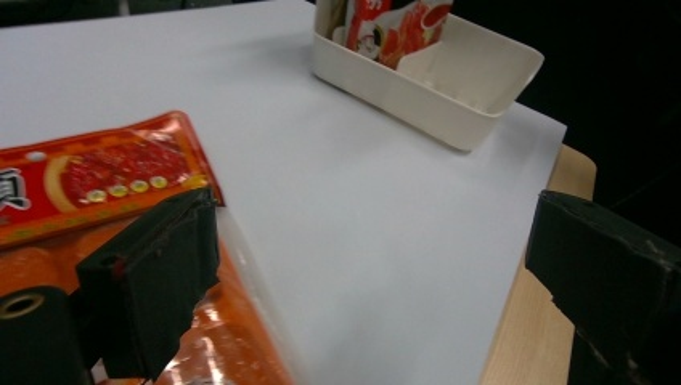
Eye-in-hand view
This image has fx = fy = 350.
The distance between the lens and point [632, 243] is 6 centimetres.
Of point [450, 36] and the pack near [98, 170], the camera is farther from point [450, 36].
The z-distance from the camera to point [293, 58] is 44 centimetres.
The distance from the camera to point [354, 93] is 39 centimetres.
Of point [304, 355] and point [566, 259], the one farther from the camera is point [304, 355].
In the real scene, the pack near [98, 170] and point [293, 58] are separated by 29 centimetres, point to point.
